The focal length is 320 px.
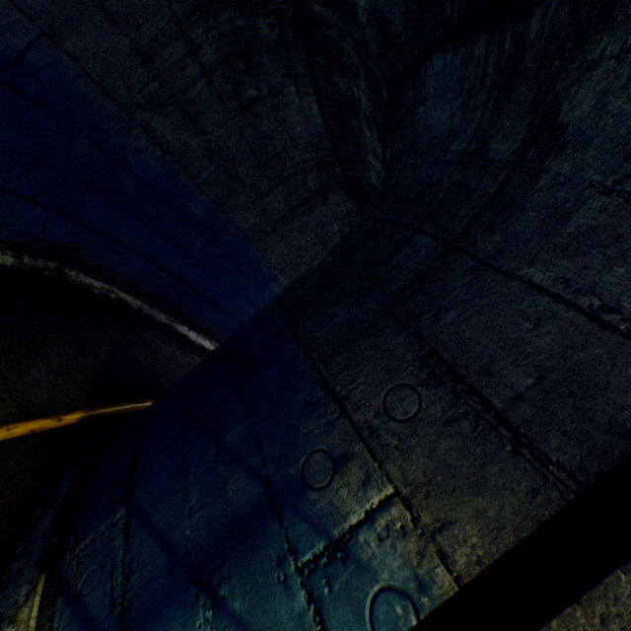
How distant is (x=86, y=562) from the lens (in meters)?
1.23

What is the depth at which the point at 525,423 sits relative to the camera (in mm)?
770

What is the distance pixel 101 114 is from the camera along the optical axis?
223 centimetres

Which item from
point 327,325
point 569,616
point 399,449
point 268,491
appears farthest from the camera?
point 327,325

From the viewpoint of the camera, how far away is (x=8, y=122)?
186 centimetres

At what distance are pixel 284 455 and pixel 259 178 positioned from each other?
3319mm

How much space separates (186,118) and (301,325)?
242 cm

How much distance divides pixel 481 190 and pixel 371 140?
2027 mm

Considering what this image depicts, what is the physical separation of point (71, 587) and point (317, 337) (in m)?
1.33

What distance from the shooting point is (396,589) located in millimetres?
724

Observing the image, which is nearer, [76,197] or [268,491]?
[268,491]

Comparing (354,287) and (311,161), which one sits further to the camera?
(311,161)

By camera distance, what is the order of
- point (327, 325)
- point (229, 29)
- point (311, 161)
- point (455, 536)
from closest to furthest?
point (455, 536)
point (327, 325)
point (229, 29)
point (311, 161)

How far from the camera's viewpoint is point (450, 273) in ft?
3.59

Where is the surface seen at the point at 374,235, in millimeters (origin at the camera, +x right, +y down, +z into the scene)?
(282, -387, 1519)

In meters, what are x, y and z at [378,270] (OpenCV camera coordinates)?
(0.26, -0.19, 1.32)

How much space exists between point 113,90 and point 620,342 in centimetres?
300

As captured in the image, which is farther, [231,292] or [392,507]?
[231,292]

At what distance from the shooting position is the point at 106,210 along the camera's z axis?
2.88 m

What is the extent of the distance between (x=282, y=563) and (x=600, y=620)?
0.69 metres

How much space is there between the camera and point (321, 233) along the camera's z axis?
177 inches

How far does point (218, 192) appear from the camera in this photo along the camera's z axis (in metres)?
3.46

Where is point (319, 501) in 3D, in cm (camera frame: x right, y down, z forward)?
(1, 54, 91)
